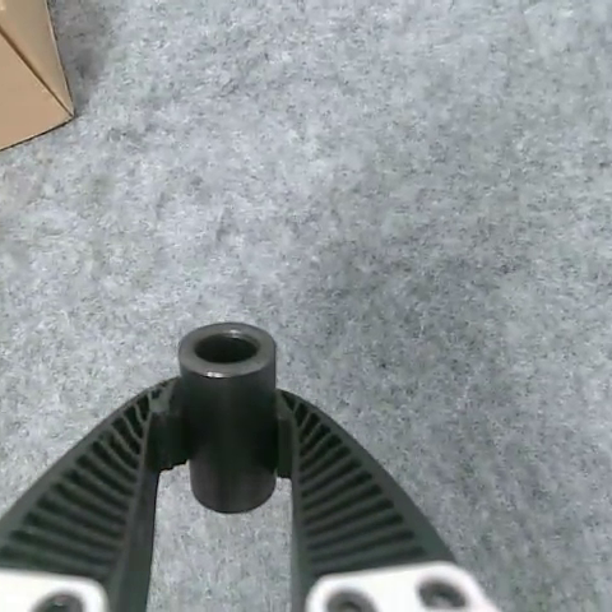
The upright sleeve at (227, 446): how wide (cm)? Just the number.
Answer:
2.0
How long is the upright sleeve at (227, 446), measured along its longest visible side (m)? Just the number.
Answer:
0.042
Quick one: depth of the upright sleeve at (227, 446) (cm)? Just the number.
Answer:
12.0
